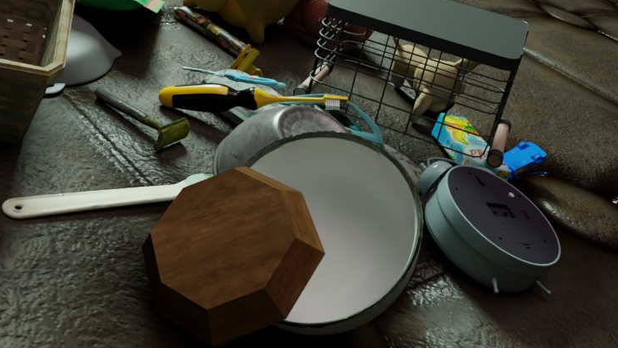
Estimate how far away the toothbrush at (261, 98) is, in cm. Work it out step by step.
Opposite edges: (158, 98), (348, 98)
Actual size across the view ≈ 19.6 cm
Size in pixels = 348 - 158 = 190 px
Focal length ≈ 770 px
Depth = focal length × actual size / size in pixels = 770 × 19.6 / 190 = 79.4 cm
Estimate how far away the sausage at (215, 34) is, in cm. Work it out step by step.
Opposite edges: (173, 7), (242, 51)
Actual size across the view ≈ 10.8 cm
Size in pixels = √((242 - 173)² + (51 - 7)²) = 82 px
Depth = focal length × actual size / size in pixels = 770 × 10.8 / 82 = 101.4 cm
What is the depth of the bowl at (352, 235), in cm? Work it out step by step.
Opposite edges: (335, 132), (335, 334)
Actual size across the view ≈ 15.0 cm
Size in pixels = 334 - 132 = 202 px
Depth = focal length × actual size / size in pixels = 770 × 15.0 / 202 = 57.2 cm
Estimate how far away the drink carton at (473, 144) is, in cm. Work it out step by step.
Opposite edges: (447, 113), (502, 177)
Actual size across the view ≈ 9.9 cm
Size in pixels = √((502 - 447)² + (177 - 113)²) = 84 px
Depth = focal length × actual size / size in pixels = 770 × 9.9 / 84 = 90.8 cm
